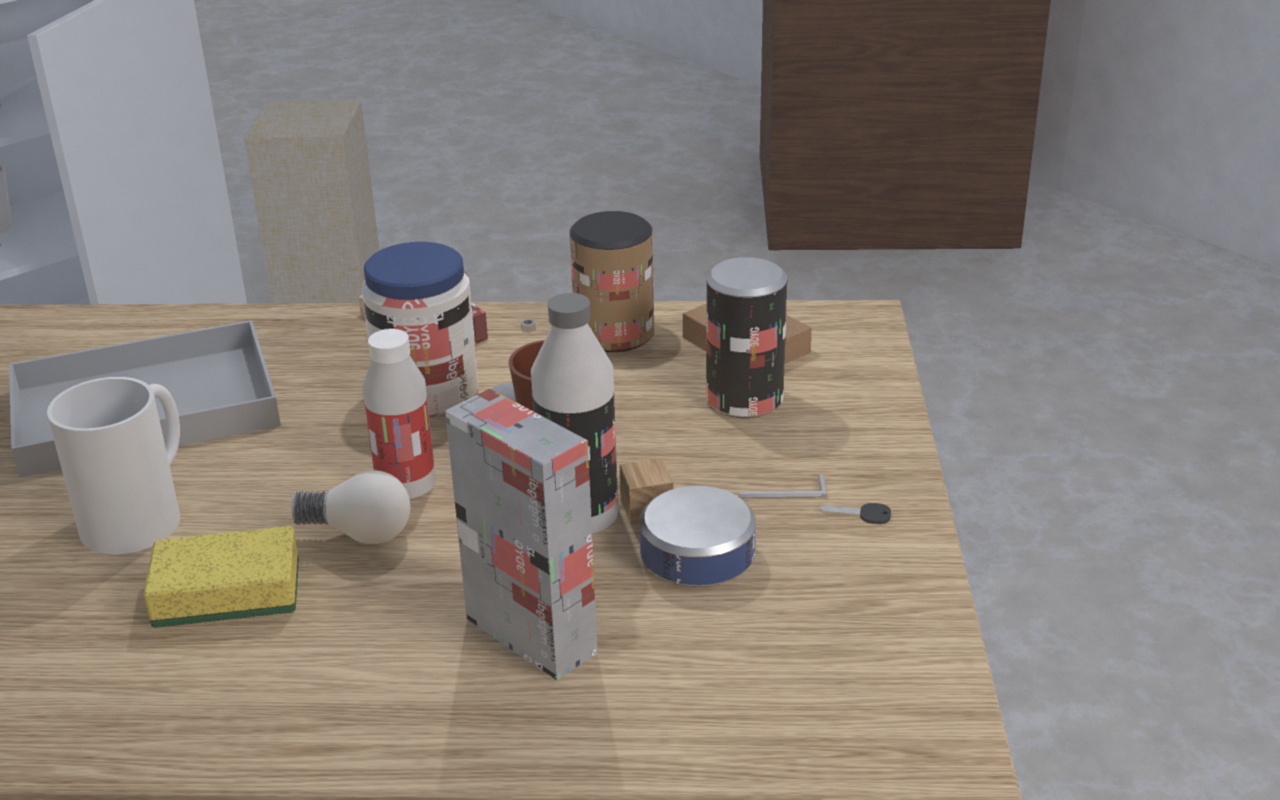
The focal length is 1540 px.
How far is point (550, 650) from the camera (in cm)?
101.2
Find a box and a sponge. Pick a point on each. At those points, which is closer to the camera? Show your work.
Box: pixel (524, 530), depth ~ 97.6 cm
Sponge: pixel (222, 577), depth ~ 107.5 cm
Comparison: 97.6 < 107.5
Closer to the camera: box
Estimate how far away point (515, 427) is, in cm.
96.7
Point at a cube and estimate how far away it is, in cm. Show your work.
Position in the image: (642, 485)
Edges: (620, 495), (673, 486)
Size in pixels = sqrt((673 - 620)**2 + (495 - 486)**2) = 54 px
Actual size ~ 4.0 cm
Depth = focal length * actual size / size in pixels = 1540 * 4.0 / 54 = 114.1 cm
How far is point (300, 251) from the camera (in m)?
3.25
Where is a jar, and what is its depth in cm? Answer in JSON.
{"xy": [428, 314], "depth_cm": 125.1}
